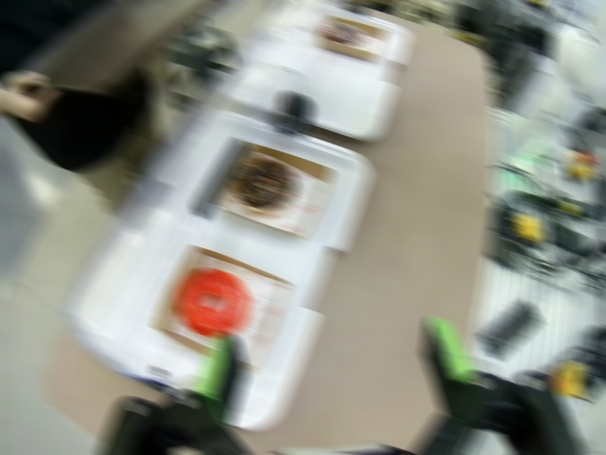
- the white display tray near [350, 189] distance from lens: 55.6 centimeters.
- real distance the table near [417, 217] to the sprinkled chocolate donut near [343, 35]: 46.7 centimeters.
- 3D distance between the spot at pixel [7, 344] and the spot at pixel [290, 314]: 137.4 centimeters.
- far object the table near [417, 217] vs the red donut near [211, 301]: The table.
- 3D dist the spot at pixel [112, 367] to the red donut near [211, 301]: 16.5 centimeters.
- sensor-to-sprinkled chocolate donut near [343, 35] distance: 71.7 centimeters.
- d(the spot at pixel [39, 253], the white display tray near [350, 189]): 141.1 centimeters.
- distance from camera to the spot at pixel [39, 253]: 122.9 centimeters.
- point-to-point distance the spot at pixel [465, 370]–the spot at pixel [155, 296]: 41.9 centimeters.
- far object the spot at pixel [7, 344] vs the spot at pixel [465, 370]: The spot at pixel [7, 344].
